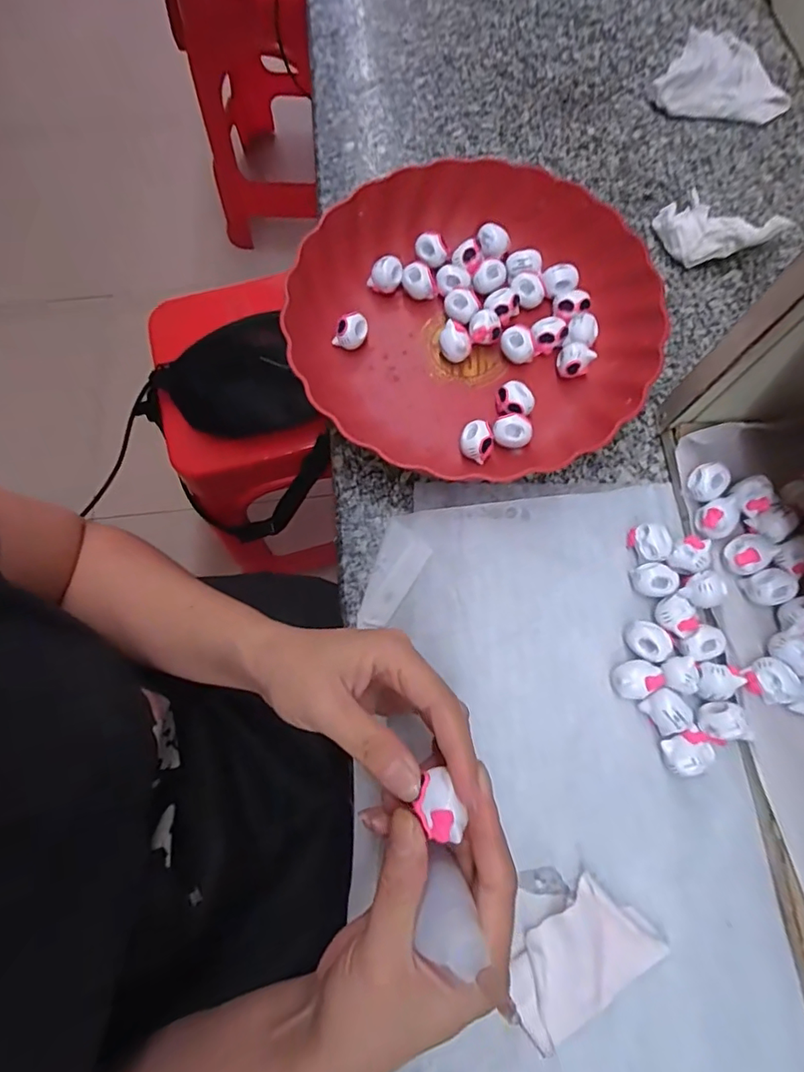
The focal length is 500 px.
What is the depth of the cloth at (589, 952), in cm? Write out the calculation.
Endpoints: (517, 1022), (641, 915)
True size: about 8.5 cm
Size in pixels = sqrt((641 - 517)^2 + (1022 - 915)^2) = 164 px
Distance from the camera = focal length * true size / size in pixels = 500 * 8.5 / 164 = 25.9 cm
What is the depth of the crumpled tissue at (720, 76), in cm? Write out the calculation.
Endpoints: (652, 87), (790, 99)
True size: about 12.1 cm
Size in pixels = sqrt((790 - 652)^2 + (99 - 87)^2) = 139 px
Distance from the camera = focal length * true size / size in pixels = 500 * 12.1 / 139 = 43.5 cm
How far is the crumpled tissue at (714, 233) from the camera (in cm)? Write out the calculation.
Endpoints: (677, 261), (789, 219)
True size: about 9.1 cm
Size in pixels = sqrt((789 - 677)^2 + (261 - 219)^2) = 120 px
Distance from the camera = focal length * true size / size in pixels = 500 * 9.1 / 120 = 37.9 cm
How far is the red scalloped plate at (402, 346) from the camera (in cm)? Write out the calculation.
Endpoints: (282, 319), (668, 319)
True size: about 27.3 cm
Size in pixels = 668 - 282 = 386 px
Distance from the camera = focal length * true size / size in pixels = 500 * 27.3 / 386 = 35.4 cm
